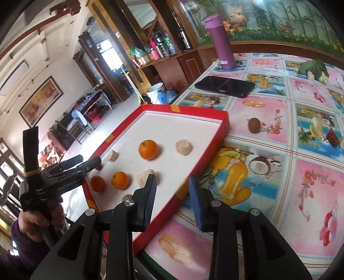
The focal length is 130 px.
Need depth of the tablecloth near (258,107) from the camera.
Its depth is about 0.22 meters.

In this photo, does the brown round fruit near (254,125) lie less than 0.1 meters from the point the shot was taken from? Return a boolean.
false

